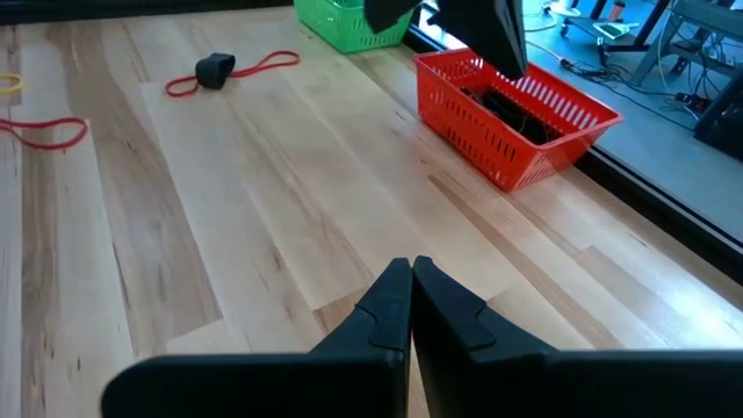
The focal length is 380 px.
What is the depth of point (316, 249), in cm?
24.6
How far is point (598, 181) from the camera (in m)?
0.333
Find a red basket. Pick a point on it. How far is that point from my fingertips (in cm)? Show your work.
Where the fingertips would meet: pixel (415, 272), depth ≈ 10.9 cm
Red basket: pixel (514, 161), depth ≈ 28.2 cm
Ahead = object depth - fingertip depth = 28.2 - 10.9 = 17.3 cm
Right of the fingertips ≈ 9.2 cm
Down from the fingertips ≈ -5.3 cm
Distance = √(ahead² + right² + down²) = √(17.3² + 9.2² + (-5.3)²) = 20.3 cm
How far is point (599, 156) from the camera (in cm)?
33.0
